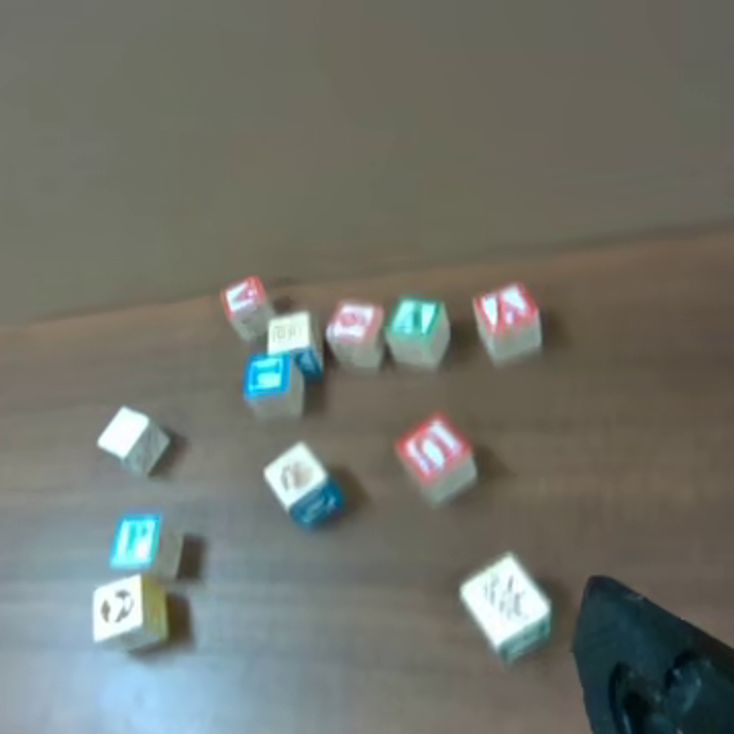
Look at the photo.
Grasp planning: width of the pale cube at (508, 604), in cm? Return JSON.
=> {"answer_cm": 3.3}
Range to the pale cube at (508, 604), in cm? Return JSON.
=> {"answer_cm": 29.7}
